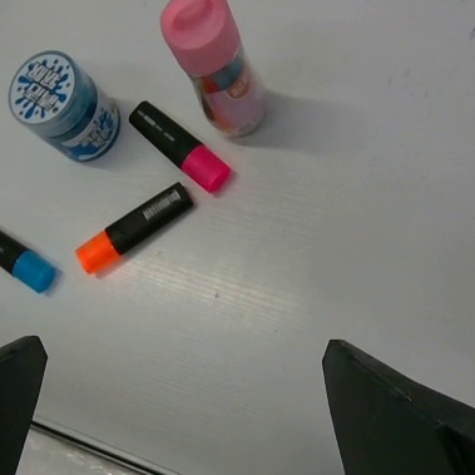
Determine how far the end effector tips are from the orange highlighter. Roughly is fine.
25 centimeters.

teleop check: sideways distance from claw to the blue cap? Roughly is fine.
Left: 14 centimeters.

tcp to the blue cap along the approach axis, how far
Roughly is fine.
20 centimeters.

